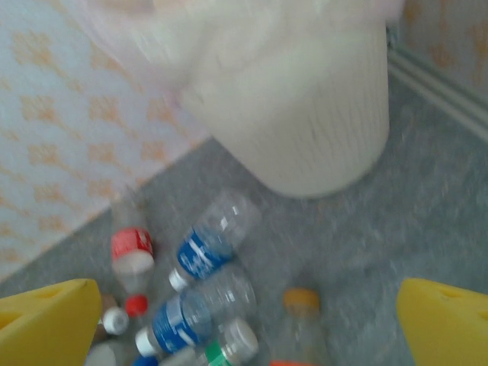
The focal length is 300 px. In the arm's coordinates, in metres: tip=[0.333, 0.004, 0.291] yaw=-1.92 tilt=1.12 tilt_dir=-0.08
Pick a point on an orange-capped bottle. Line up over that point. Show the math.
Orange-capped bottle: at (301, 301)
Where the gripper would land: (379, 354)
Gap right in the image: about -0.062 m
Gap up in the image: about 0.049 m
Image right, in the arm's axes = (cos(yaw), sin(yaw)) = (cos(-1.92), sin(-1.92)) = (-0.342, -0.940)
Image up, in the arm's axes = (-sin(yaw), cos(yaw)) = (0.940, -0.342)
Move = gap right * image right + gap up * image up = -0.062 * (-0.342, -0.940) + 0.049 * (0.940, -0.342) = (0.067, 0.042) m
Target = tip + move = (0.333, 0.004) + (0.067, 0.042) = (0.400, 0.046) m
Length of the move = sqrt(0.067^2 + 0.042^2) = 0.079 m
Lined up already (within 0.02 m)? 0.079 >= 0.02, so no
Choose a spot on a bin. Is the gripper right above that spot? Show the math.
Bin: at (305, 114)
Where the gripper would land: (379, 354)
Gap right in the image: about 0.001 m
Gap up in the image: about 0.180 m
Image right, in the arm's axes = (cos(yaw), sin(yaw)) = (cos(-1.92), sin(-1.92)) = (-0.342, -0.940)
Image up, in the arm's axes = (-sin(yaw), cos(yaw)) = (0.940, -0.342)
Move = gap right * image right + gap up * image up = 0.001 * (-0.342, -0.940) + 0.180 * (0.940, -0.342) = (0.169, -0.062) m
Target = tip + move = (0.333, 0.004) + (0.169, -0.062) = (0.502, -0.058) m
Length of the move = sqrt(0.169^2 + (-0.062)^2) = 0.180 m
Lined up (within 0.02 m)? 0.180 >= 0.02, so no
